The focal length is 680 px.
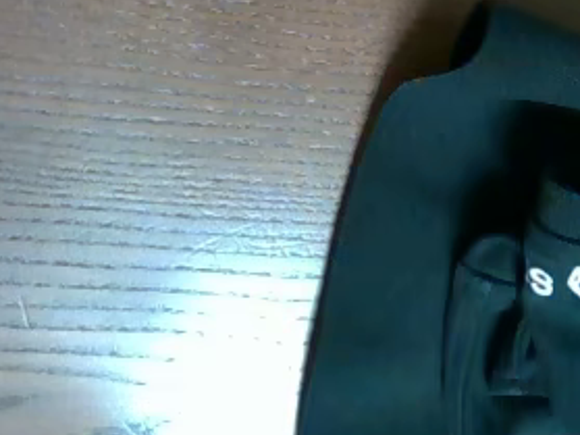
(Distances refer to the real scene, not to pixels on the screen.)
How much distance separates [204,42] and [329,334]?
0.335ft

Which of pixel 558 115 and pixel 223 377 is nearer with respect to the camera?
pixel 558 115

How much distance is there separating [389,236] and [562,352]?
0.222ft

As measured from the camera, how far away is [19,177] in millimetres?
214

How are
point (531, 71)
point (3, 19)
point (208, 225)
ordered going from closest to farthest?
point (531, 71) → point (3, 19) → point (208, 225)

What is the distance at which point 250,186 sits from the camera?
0.22m

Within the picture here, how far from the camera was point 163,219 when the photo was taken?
221 mm

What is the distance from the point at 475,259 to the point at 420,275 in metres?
0.03

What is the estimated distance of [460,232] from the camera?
0.22 meters

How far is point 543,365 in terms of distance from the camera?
0.20 m

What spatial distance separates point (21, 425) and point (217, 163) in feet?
0.35

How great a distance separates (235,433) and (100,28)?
0.14 meters

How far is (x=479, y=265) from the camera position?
0.21m

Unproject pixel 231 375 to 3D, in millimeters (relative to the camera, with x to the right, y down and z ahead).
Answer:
(-19, 54, 238)

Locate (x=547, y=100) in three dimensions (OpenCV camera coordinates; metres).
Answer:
(0.075, -0.034, 0.188)

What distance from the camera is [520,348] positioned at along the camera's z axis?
204 millimetres

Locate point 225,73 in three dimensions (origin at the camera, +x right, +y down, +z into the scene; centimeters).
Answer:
(-1.8, -4.2, 21.0)

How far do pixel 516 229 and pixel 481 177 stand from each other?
0.02 meters

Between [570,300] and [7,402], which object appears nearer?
[570,300]

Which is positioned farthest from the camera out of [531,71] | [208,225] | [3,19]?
[208,225]

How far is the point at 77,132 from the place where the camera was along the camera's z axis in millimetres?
212

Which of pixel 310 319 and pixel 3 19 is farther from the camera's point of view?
pixel 310 319

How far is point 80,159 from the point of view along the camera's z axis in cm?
21.4
